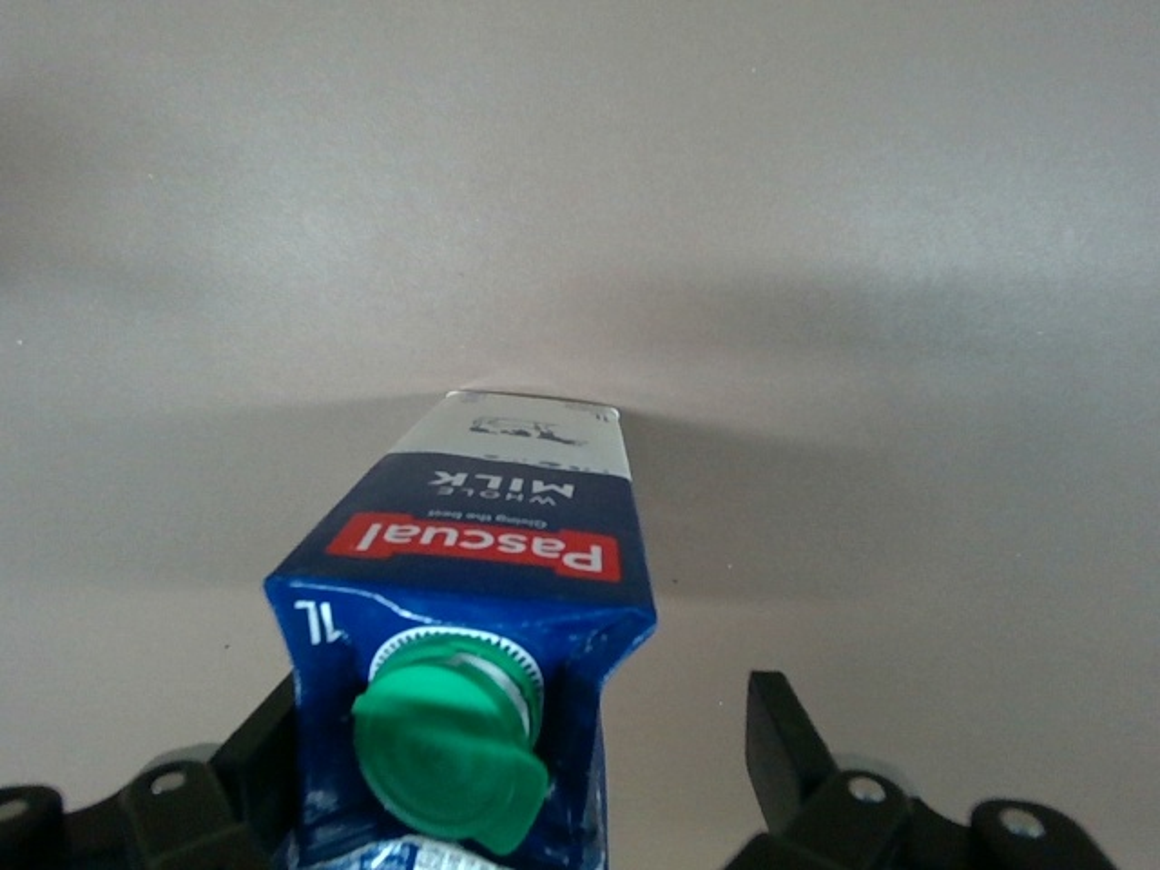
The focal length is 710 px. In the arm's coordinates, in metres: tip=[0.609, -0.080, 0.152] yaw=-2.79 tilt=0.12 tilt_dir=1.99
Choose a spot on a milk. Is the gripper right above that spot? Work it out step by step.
Milk: at (488, 542)
Going straight down, the gripper lands at: (541, 708)
Offset right in the picture ≈ -0.009 m
Offset up in the picture ≈ 0.045 m
Picture right, in the arm's axes = (cos(yaw), sin(yaw)) = (cos(-2.79), sin(-2.79)) = (-0.939, -0.344)
Picture up, in the arm's axes = (-sin(yaw), cos(yaw)) = (0.344, -0.939)
Move = offset right × picture right + offset up × picture up = -0.009 × (-0.939, -0.344) + 0.045 × (0.344, -0.939) = (0.024, -0.039) m
New position = tip + move = (0.609, -0.080) + (0.024, -0.039) = (0.633, -0.119) m
Length of the move = √(0.024² + (-0.039)²) = 0.046 m
Lined up (within 0.02 m)? 0.046 ≥ 0.02, so no
